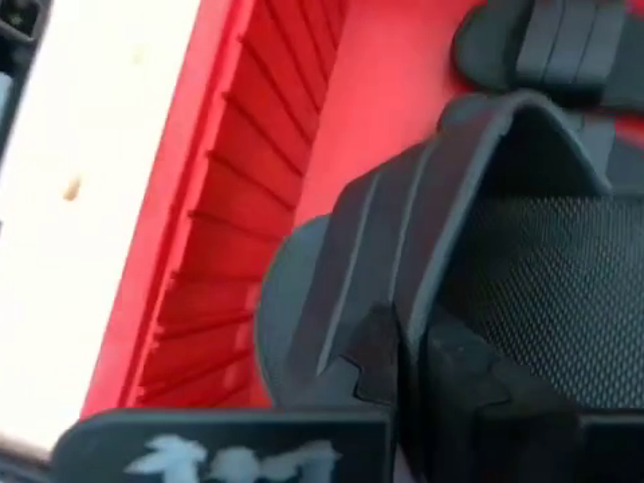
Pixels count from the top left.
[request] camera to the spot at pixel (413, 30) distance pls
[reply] Estimated at 41.4 cm.
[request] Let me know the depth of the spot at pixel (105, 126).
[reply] Somewhere near 45.9 cm.
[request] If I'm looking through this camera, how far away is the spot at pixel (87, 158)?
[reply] Estimated at 45.7 cm.
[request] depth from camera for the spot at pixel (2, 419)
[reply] Its depth is about 43.5 cm.
